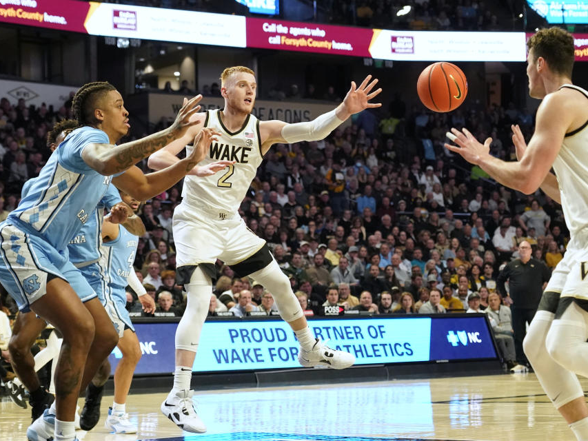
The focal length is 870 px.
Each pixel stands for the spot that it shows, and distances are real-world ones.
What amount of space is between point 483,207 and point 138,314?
12.5m

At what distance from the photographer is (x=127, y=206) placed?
6518 millimetres

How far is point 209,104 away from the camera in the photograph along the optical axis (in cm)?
2382

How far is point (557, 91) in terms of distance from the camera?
4411 millimetres

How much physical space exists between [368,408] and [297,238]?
8.90 metres

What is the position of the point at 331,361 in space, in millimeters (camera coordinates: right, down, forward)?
(300, 1115, 6856)

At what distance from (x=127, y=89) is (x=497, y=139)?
10.9 m

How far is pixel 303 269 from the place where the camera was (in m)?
15.3

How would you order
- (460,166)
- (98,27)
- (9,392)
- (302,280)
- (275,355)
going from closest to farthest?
(9,392) < (275,355) < (302,280) < (98,27) < (460,166)

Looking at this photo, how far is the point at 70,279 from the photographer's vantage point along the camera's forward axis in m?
5.31

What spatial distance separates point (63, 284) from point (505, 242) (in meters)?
16.0

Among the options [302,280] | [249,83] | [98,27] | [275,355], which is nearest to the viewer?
[249,83]

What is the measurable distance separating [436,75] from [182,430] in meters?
3.48

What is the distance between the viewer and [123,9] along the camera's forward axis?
21138mm

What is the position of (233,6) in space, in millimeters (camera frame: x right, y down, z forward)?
(-1633, -5763, 23369)

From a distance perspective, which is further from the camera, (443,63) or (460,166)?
(460,166)

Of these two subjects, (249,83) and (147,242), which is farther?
(147,242)

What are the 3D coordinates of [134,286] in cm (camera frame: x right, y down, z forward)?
(-153, 64, 833)

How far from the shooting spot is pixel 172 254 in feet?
49.1

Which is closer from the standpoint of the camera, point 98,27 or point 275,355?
point 275,355

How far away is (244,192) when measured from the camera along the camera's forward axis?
6725 millimetres

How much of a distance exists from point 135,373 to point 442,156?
614 inches

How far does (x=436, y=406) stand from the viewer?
8528 mm
